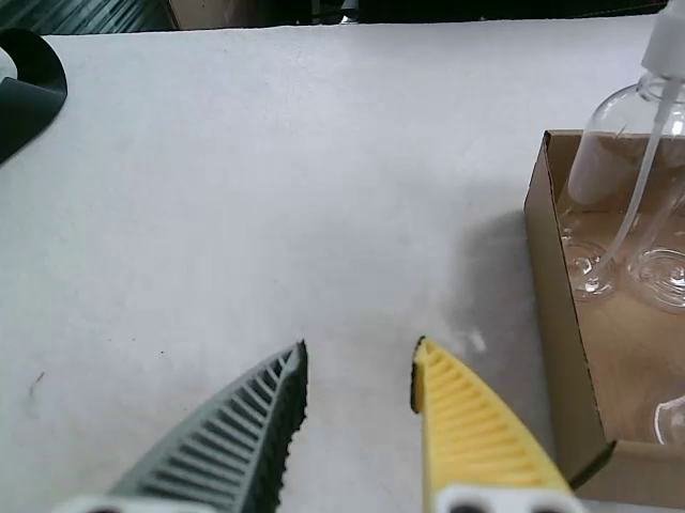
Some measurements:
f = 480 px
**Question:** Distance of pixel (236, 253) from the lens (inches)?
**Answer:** 10.4 in

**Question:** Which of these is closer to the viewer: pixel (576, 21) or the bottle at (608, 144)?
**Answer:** the bottle at (608, 144)

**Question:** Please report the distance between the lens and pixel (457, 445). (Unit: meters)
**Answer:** 0.092 m

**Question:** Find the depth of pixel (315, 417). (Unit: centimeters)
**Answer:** 20.3 cm

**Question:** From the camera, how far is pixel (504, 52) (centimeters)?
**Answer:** 37.3 cm

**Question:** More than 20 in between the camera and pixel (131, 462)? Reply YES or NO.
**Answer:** NO

